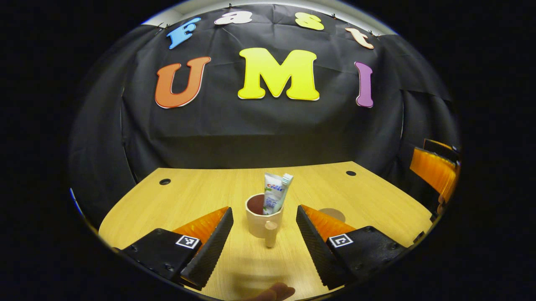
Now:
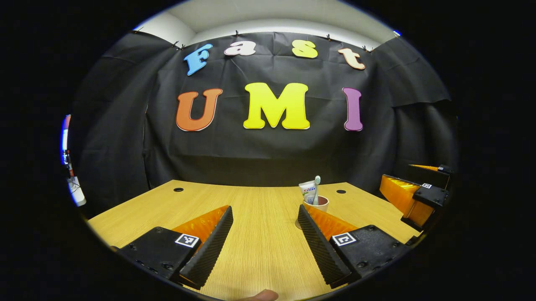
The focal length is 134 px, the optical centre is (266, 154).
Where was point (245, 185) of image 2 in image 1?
[243, 168]
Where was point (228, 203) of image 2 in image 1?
[226, 196]
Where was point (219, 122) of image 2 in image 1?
[207, 94]
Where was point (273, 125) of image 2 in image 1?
[275, 95]
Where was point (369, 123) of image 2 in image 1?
[378, 102]
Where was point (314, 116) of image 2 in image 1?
[323, 87]
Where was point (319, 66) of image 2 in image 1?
[326, 38]
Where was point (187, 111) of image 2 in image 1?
[168, 85]
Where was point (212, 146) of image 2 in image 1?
[200, 123]
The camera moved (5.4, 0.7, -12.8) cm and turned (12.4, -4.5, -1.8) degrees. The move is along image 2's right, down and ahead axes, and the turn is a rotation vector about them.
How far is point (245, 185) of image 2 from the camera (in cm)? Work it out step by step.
Same point in image 1: (243, 168)
Lens distortion: too large to triangulate
Depth ~ 72.4 cm
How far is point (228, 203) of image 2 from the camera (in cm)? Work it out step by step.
Same point in image 1: (226, 196)
Lens distortion: too large to triangulate
Depth ~ 49.9 cm
